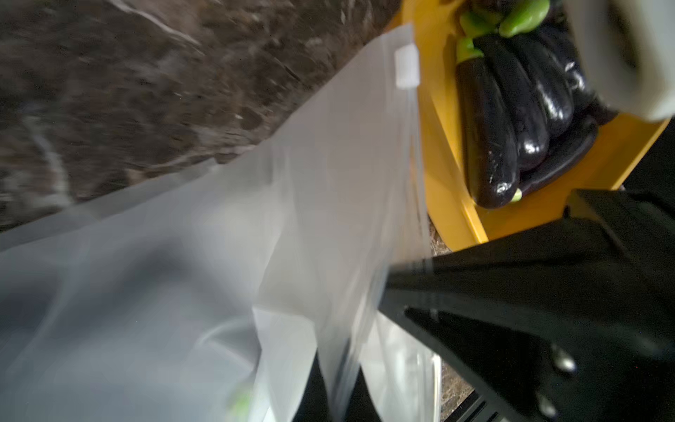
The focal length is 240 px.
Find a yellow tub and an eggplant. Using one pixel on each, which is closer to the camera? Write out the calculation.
Yellow tub: at (610, 163), depth ~ 26.6 cm
Eggplant: at (528, 119), depth ~ 22.7 cm
Comparison: 22.7 < 26.6
Answer: eggplant
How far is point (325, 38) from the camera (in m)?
0.200
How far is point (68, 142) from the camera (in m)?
0.146
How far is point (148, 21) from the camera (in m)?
0.157
